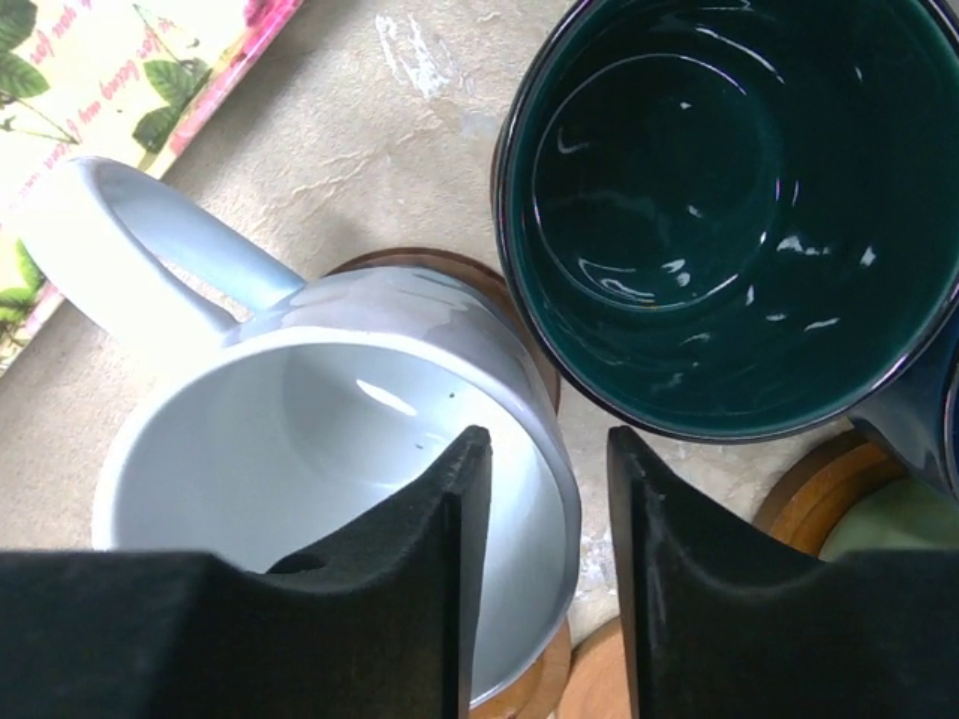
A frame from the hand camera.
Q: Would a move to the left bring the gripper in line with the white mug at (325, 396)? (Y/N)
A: Y.
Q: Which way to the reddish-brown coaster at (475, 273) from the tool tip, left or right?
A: left
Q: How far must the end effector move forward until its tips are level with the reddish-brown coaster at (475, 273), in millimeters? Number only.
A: 62
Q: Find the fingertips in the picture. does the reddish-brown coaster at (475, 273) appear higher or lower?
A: Higher.
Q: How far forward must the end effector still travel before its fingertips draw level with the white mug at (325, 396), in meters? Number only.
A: 0.034
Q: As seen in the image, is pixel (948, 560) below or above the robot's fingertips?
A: Below.
